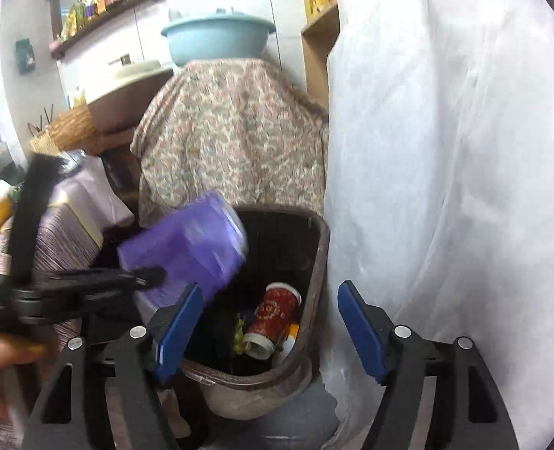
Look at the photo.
Prompt: Guess how far point [308, 166] is from the lens. Use meters.
Response: 0.62 metres

Prompt: How far does the camera sit from point [228, 27], in meters?
Response: 0.44 metres

Prompt: Depth of point [131, 349] from the viewer, in meters?
Response: 0.06 metres

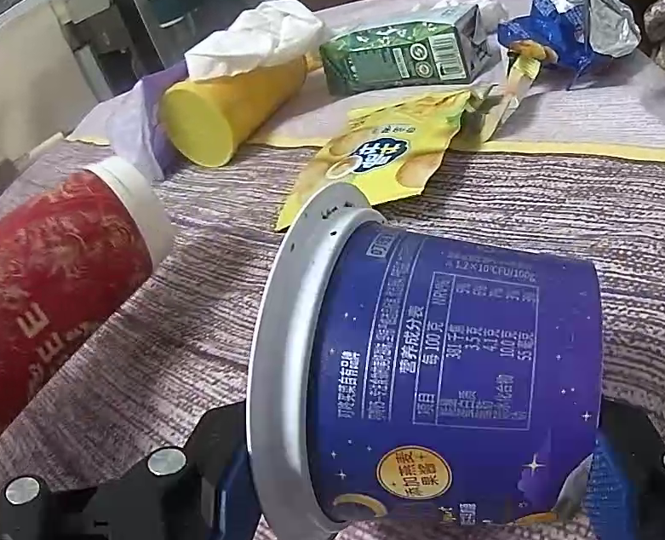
Prompt: Guess how far point [31, 146] is from the lens. Use meters.
Response: 1.16 metres

Prompt: How far does the camera sit from point [393, 25], in meters?
Response: 0.33 metres

Prompt: Depth of point [433, 221] from the viewer, in meters?
Response: 0.24 metres

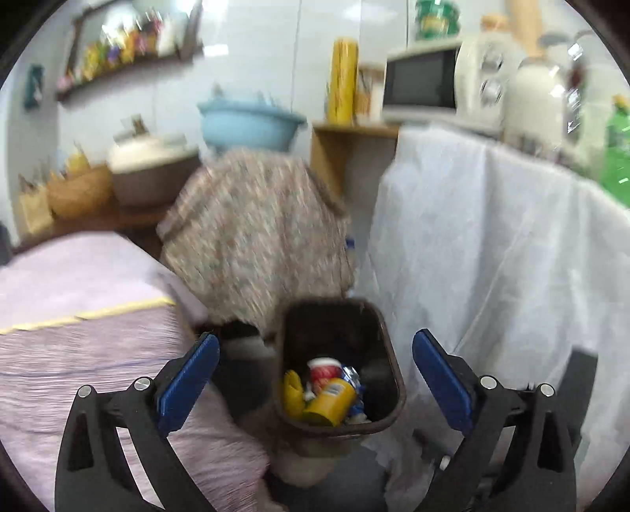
Prompt: Guess how far point [496, 347] is from the lens. Use meters.
Response: 0.23 metres

Prompt: How far does the camera sit from point [374, 266], in meters?
Response: 0.52 metres

Prompt: Depth of point [159, 103] from the viewer, in meters?
Response: 0.68 metres

